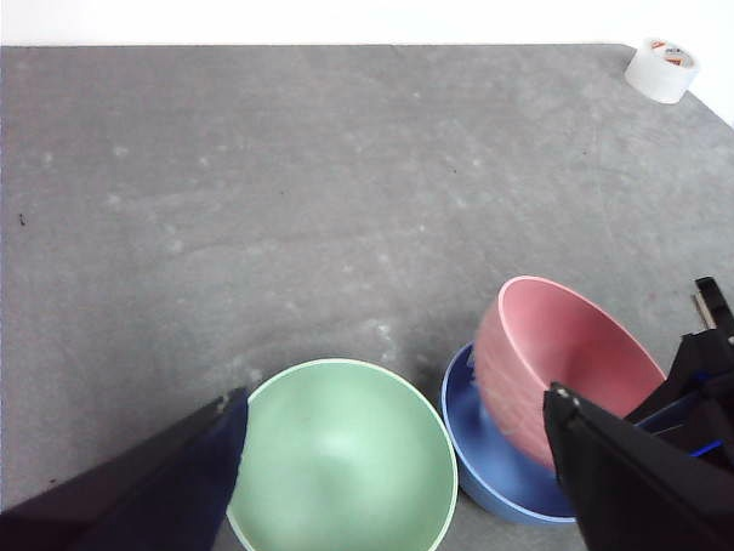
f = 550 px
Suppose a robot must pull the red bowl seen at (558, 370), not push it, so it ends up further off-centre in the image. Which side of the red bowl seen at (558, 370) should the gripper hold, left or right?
right
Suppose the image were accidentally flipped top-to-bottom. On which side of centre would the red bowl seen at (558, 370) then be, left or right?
right
